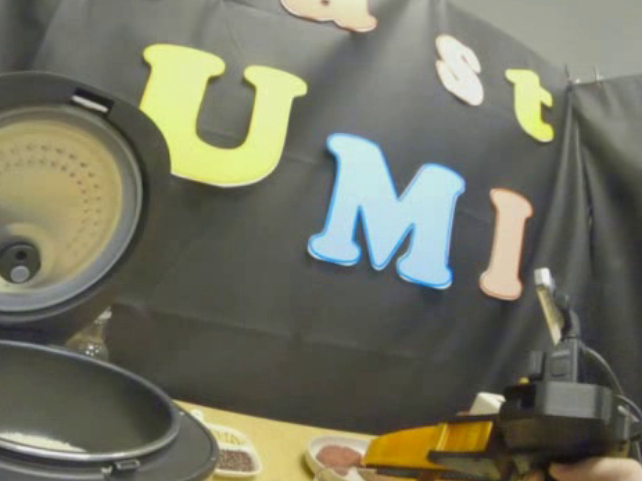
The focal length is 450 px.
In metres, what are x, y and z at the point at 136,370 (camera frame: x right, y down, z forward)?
(-0.366, 0.306, 0.810)

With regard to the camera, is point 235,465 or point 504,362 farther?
point 504,362

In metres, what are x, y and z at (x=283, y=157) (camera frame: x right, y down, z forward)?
(-0.074, -0.205, 0.956)

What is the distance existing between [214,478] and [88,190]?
458 millimetres

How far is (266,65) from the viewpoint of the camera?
96.6 centimetres

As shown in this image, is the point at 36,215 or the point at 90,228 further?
the point at 90,228

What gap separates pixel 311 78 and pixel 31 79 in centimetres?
82.2

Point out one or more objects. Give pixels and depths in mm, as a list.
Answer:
- rice cooker [46,467]: 167 mm

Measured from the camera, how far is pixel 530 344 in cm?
123.8

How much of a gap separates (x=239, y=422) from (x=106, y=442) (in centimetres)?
50.5

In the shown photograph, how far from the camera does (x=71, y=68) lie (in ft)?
2.524

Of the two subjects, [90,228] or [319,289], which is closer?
[90,228]

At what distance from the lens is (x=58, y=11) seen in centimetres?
76.5

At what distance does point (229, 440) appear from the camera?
65.0 cm

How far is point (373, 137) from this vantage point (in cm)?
105.1

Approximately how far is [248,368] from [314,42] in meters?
0.890

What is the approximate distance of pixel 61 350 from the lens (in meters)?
0.356

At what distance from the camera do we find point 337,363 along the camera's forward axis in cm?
98.7
